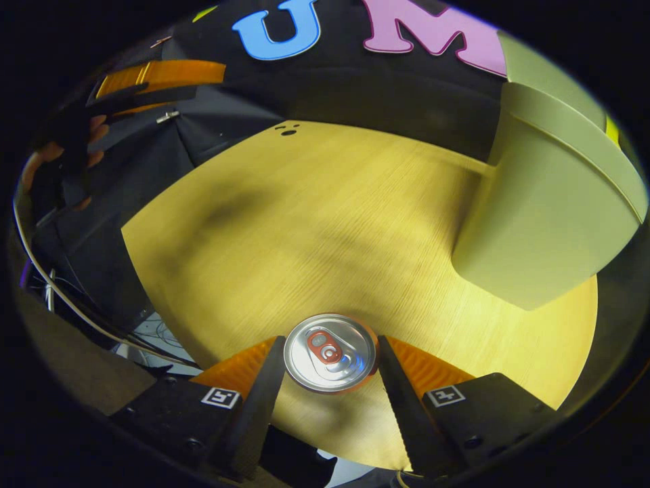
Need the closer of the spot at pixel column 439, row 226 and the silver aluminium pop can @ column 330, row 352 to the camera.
silver aluminium pop can @ column 330, row 352

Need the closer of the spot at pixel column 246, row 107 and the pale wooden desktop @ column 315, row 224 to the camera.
pale wooden desktop @ column 315, row 224

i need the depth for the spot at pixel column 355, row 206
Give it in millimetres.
353

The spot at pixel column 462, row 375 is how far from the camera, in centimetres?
7.5

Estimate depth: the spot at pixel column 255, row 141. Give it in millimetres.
619

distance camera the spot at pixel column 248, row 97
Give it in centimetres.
60.9

